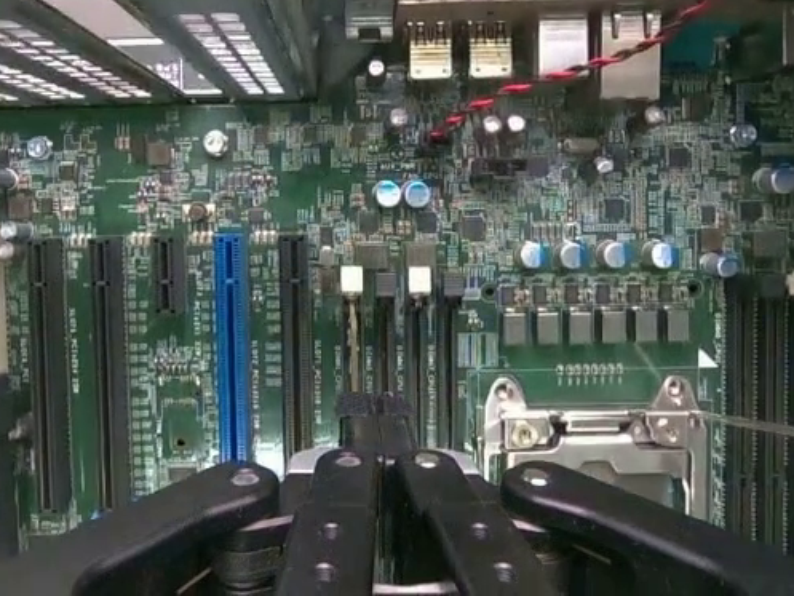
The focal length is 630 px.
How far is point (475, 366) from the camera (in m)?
0.21
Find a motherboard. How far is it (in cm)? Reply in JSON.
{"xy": [149, 149], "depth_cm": 20.7}
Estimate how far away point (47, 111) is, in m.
0.21
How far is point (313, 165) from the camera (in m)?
0.21
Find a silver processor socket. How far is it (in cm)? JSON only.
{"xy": [596, 430], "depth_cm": 20.4}
